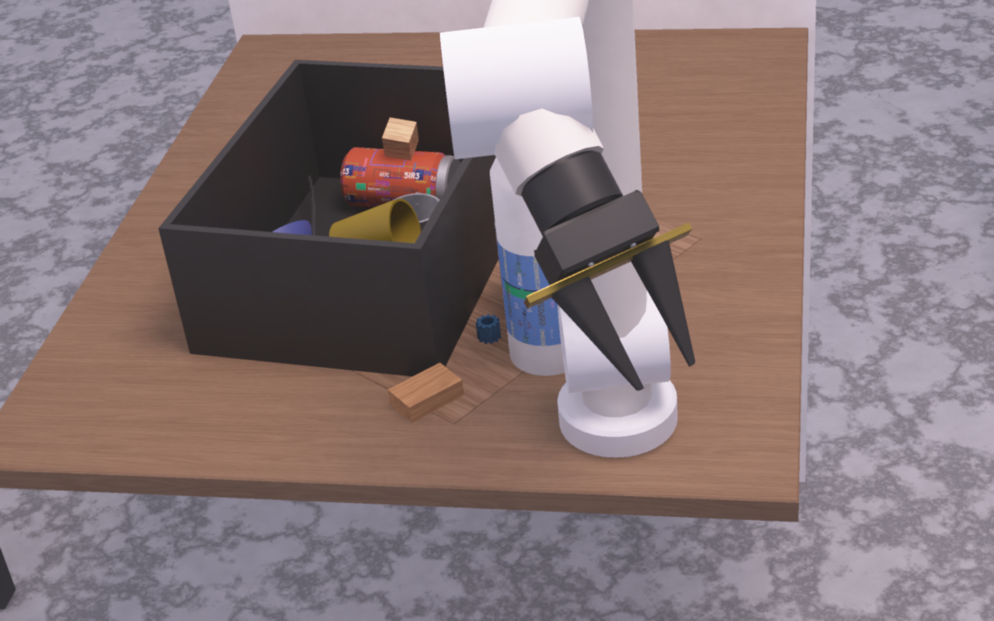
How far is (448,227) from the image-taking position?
68.85 inches

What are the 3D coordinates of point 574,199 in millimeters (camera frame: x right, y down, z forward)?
(54, -78, 1130)

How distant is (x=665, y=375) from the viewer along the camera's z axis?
5.226ft

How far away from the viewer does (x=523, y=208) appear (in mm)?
1631

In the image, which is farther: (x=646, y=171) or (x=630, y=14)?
(x=646, y=171)

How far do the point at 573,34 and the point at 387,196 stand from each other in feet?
2.939

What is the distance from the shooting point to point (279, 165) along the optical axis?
2.015 meters

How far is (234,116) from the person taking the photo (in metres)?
2.317

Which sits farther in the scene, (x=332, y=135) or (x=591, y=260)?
(x=332, y=135)

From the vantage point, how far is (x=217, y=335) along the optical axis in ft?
5.963

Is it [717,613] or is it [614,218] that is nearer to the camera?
[614,218]

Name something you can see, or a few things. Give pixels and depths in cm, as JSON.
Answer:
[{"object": "cube", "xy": [400, 139], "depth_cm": 198.4}, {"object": "gear", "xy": [488, 329], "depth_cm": 179.9}]

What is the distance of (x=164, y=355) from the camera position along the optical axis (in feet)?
6.072

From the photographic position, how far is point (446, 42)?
1148mm

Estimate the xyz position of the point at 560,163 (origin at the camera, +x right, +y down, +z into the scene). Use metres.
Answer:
(0.044, -0.103, 1.135)

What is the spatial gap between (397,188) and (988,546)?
4.272ft

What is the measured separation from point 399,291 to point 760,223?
1.635 ft

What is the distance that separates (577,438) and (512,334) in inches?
6.44
